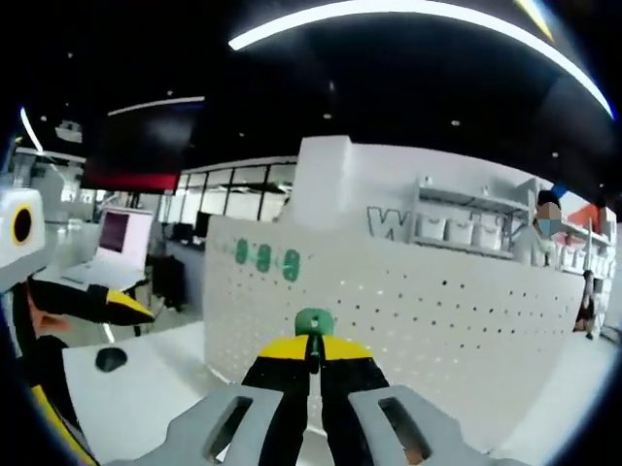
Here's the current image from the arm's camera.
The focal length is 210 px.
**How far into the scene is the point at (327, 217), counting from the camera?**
8.8 ft

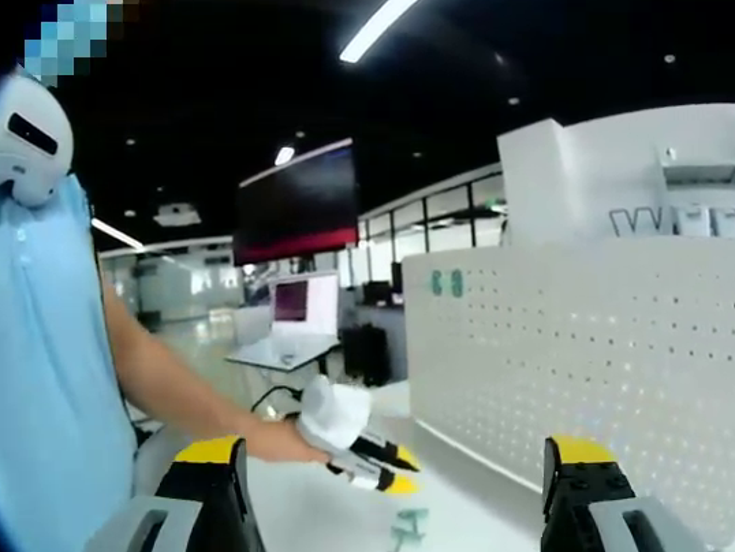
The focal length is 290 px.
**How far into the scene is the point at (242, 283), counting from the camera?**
15.8 ft

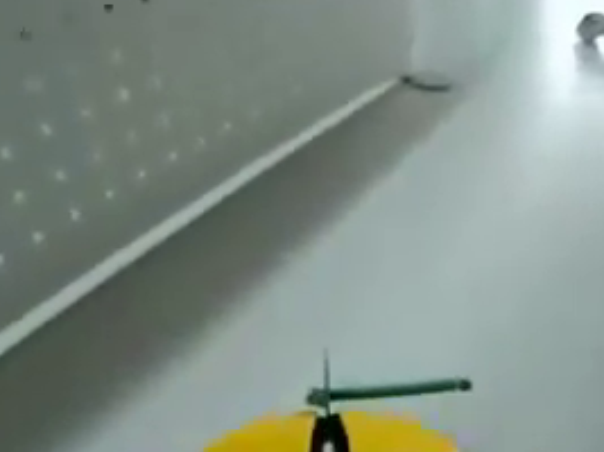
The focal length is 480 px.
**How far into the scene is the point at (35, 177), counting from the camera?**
0.7 ft

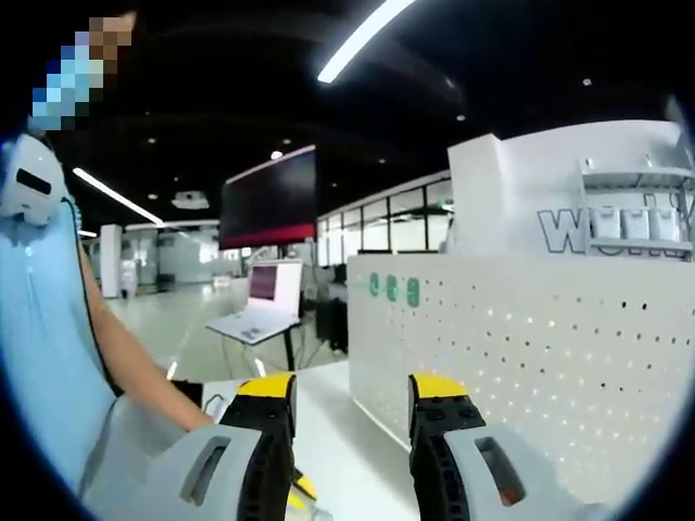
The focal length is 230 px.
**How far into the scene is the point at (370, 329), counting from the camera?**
1.4 ft

